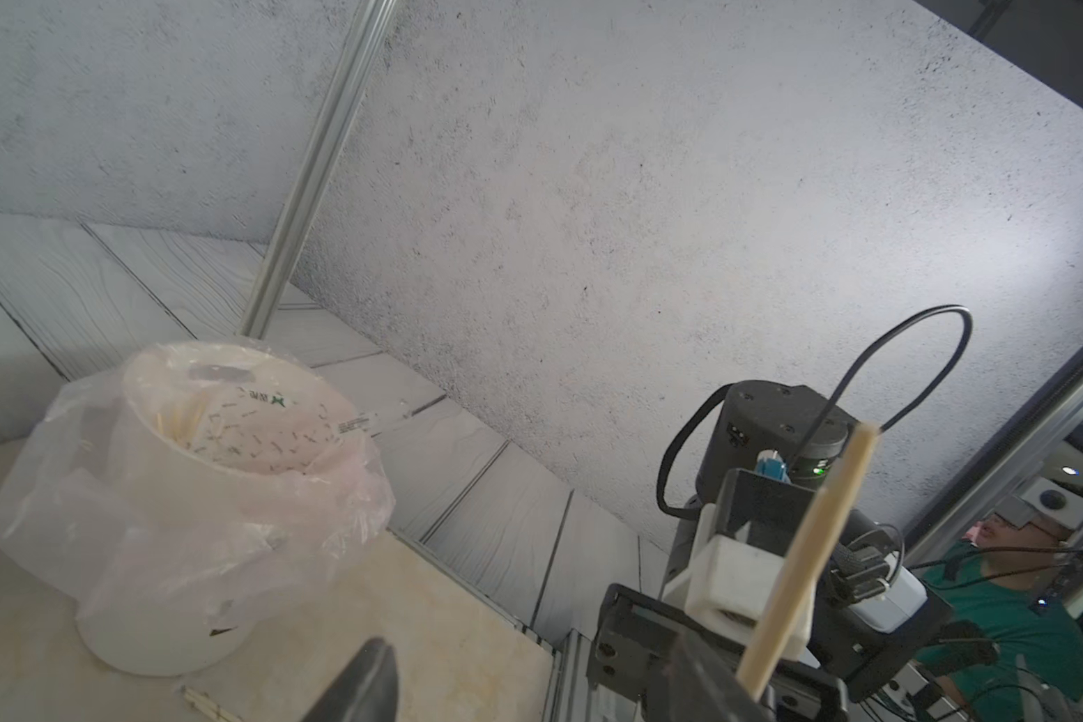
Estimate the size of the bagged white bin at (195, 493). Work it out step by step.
True size ≈ 21.9 cm
Edge pixels: (88, 377), (290, 604)
Size in the image = sqrt((290 - 88)^2 + (604 - 377)^2) = 304 px
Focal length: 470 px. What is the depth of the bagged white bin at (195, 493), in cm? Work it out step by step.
Distance = focal length * true size / size in the image = 470 * 21.9 / 304 = 33.9 cm
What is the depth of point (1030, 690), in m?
0.547
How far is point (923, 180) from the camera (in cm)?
56.4
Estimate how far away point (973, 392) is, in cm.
59.9
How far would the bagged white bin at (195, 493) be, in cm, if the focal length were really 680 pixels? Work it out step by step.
Distance = focal length * true size / size in the image = 680 * 21.9 / 304 = 49.0 cm
